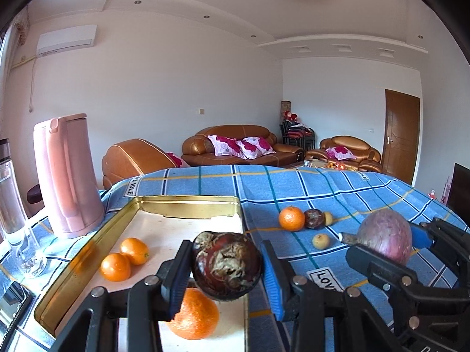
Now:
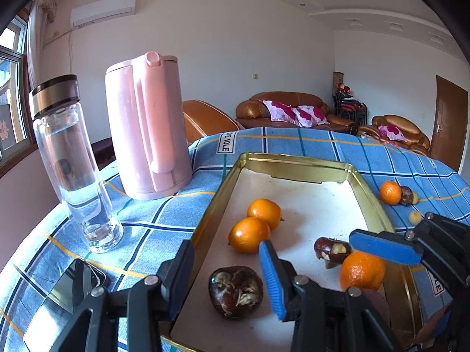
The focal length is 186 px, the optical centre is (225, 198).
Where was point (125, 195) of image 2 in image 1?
[52, 234]
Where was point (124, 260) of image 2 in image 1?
[43, 284]
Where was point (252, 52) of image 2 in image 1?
[200, 87]
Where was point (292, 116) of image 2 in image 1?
[236, 149]
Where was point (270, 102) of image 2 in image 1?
[214, 137]
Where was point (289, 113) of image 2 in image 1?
[233, 146]
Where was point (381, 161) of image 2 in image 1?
[290, 186]
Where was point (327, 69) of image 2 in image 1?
[275, 99]
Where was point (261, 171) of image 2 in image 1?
[155, 212]
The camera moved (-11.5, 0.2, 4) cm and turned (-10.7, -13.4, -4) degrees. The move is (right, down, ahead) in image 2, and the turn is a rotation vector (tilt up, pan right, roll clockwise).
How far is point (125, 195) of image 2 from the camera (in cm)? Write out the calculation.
In image 1: (52, 234)
Lens distortion: too large to triangulate
Depth by eye: about 30.6 cm
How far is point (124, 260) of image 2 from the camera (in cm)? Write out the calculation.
In image 1: (43, 284)
Lens distortion: too large to triangulate
Depth by eye: about 18.6 cm
